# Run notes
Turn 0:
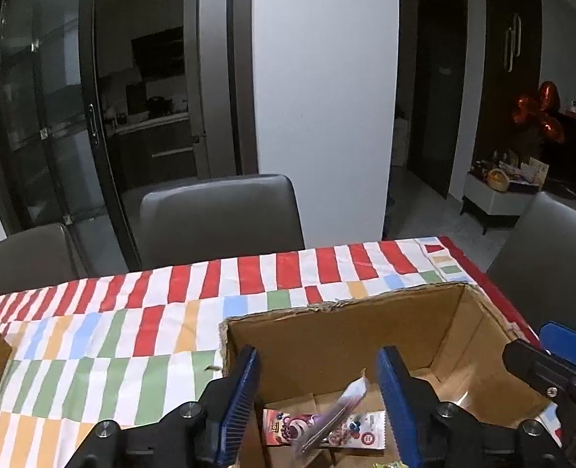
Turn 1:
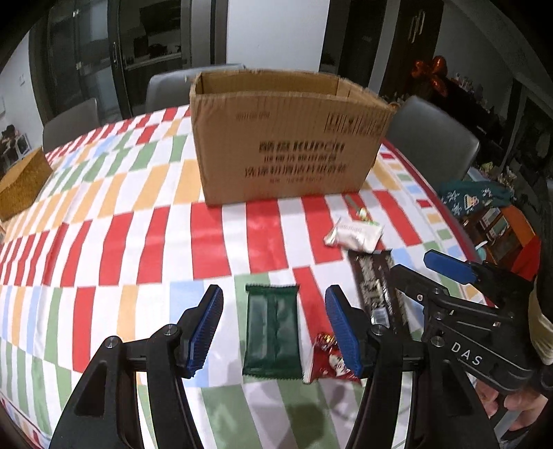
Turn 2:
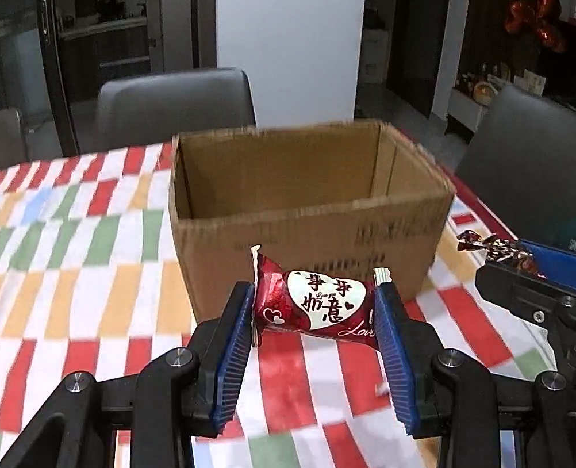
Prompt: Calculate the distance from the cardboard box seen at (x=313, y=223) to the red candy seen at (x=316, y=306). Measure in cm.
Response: 14.3 cm

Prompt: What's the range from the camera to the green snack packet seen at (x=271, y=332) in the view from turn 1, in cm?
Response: 17.3 cm

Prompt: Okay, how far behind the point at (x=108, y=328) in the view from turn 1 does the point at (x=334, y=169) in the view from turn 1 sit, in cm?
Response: 9.9 cm

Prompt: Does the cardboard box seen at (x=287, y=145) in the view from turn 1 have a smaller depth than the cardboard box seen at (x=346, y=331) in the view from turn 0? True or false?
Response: true

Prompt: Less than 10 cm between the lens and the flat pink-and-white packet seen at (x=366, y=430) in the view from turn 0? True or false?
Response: false

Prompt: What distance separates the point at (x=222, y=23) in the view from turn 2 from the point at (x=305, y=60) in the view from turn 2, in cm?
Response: 37.5 cm

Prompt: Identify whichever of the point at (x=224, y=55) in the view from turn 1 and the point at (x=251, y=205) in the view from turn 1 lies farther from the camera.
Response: the point at (x=224, y=55) in the view from turn 1

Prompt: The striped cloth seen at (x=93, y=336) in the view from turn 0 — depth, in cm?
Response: 40.9 cm

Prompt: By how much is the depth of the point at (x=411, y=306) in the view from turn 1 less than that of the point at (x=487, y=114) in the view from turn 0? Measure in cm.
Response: 169.0 cm

